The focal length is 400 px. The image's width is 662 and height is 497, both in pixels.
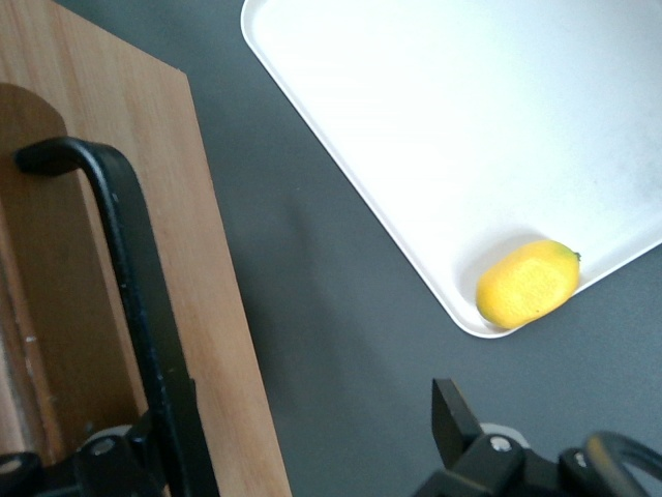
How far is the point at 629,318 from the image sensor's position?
32.2 centimetres

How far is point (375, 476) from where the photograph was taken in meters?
0.400

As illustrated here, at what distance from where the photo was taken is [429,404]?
37.7 centimetres

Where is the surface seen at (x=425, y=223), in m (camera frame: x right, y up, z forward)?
(0.080, 0.023, 0.356)

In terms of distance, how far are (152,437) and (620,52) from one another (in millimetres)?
388

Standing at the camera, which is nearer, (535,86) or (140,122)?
(140,122)

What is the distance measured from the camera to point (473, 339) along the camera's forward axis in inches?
14.11

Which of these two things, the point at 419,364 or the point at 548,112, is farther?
the point at 419,364

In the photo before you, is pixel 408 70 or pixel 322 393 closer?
pixel 408 70

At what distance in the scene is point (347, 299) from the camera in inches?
15.26

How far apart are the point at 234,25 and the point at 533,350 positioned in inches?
16.18

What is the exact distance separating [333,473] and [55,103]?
0.407m

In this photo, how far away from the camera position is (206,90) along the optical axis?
0.402m

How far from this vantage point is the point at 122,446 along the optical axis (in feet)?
0.320

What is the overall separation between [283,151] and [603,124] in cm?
27.2

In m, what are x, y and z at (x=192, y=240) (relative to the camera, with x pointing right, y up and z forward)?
(-0.072, 0.004, 0.201)

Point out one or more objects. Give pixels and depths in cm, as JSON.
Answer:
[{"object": "handle", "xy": [129, 260], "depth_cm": 10.5}]

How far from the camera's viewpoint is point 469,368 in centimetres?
36.3
